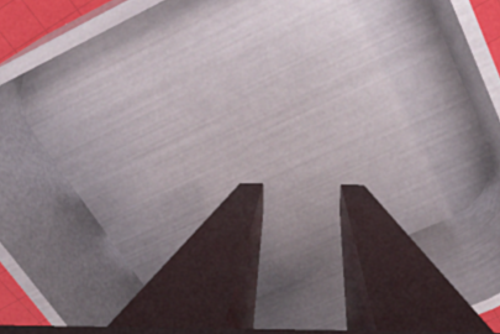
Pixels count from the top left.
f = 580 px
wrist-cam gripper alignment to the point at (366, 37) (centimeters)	1.8 right; 1.6 up
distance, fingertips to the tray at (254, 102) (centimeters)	6.0
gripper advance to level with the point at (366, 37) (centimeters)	5.9
